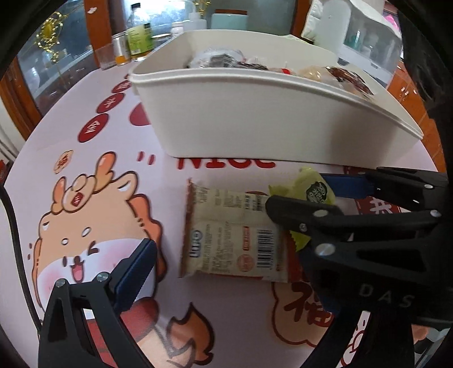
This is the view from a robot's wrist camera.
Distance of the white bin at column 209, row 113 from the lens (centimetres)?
Roughly 10.9 cm.
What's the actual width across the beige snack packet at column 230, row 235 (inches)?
It measures about 2.6 in.
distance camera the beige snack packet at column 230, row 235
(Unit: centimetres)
Around 10.9 cm.
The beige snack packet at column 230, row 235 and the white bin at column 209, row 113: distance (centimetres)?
8.2 cm
